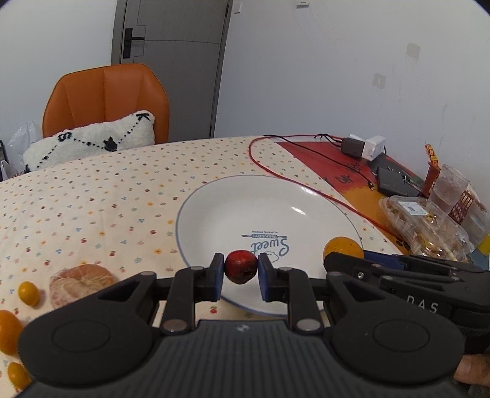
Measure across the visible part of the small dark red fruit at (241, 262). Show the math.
Actual size ≈ 2.2 cm
Edge pixels: (241, 250), (241, 284)
Apparent size = 284 - 250 = 34 px
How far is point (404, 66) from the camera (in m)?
0.544
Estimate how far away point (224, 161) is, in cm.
41.9
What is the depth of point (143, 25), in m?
1.118
